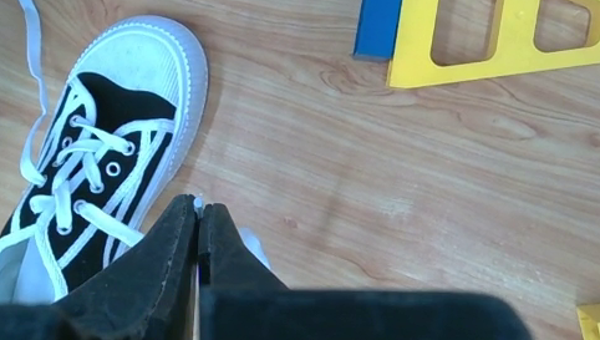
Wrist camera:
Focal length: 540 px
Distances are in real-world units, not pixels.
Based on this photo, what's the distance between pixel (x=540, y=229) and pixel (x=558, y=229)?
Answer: It's about 0.01 metres.
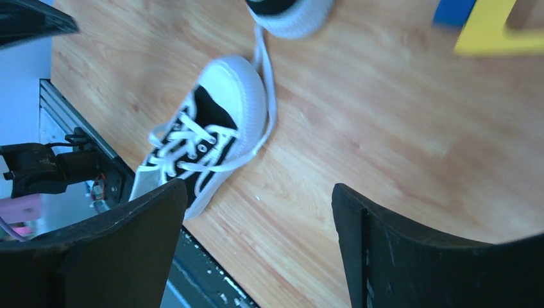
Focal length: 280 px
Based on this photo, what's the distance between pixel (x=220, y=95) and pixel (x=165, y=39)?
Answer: It's about 0.17 metres.
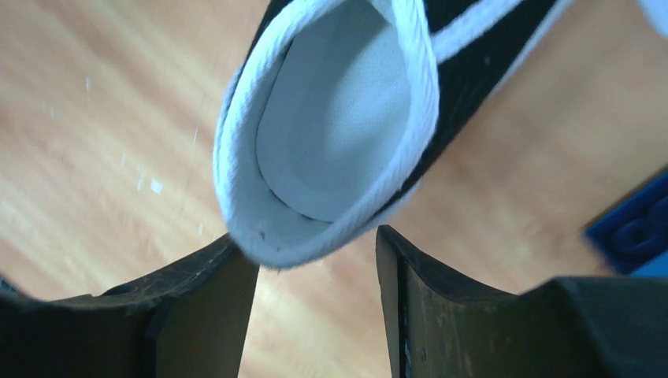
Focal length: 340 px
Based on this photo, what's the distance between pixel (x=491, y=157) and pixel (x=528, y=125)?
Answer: It's about 0.02 metres.
